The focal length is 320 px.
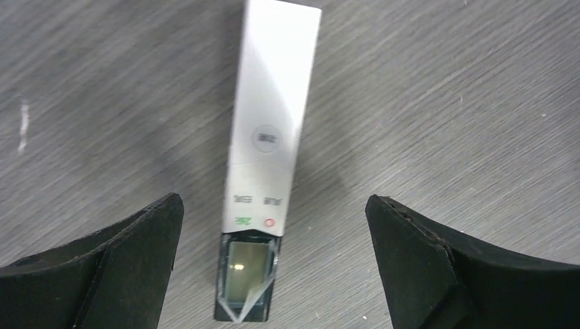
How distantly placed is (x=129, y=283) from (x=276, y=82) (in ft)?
0.285

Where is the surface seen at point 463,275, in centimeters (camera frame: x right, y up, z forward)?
(4.0, -2.6, 7.3)

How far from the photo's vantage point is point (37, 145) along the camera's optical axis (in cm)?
14.5

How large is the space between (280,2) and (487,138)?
0.451 ft

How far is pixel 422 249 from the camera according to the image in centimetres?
9.4

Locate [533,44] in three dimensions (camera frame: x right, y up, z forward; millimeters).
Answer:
(127, 63, 164)

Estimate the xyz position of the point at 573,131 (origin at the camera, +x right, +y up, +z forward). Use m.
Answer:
(0.165, 0.019, 0.184)

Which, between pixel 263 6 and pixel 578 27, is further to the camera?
pixel 578 27

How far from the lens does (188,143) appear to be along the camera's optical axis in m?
0.155

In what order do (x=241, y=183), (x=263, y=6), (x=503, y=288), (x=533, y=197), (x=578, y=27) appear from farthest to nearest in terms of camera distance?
(x=533, y=197) > (x=578, y=27) > (x=241, y=183) > (x=263, y=6) > (x=503, y=288)

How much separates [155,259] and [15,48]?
11.0 centimetres

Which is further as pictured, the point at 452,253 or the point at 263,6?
the point at 263,6

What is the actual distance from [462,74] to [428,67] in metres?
0.020

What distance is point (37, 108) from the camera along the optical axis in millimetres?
140

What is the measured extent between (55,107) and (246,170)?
0.303 feet

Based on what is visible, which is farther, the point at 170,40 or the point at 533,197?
the point at 533,197

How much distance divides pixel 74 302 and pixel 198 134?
0.319 ft

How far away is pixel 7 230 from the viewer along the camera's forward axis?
155 mm

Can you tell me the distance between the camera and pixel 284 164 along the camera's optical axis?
0.138 metres

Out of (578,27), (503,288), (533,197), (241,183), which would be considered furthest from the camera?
(533,197)

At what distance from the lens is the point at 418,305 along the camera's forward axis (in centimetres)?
9.8

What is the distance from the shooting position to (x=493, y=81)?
16.7 cm

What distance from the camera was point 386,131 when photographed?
0.549 feet
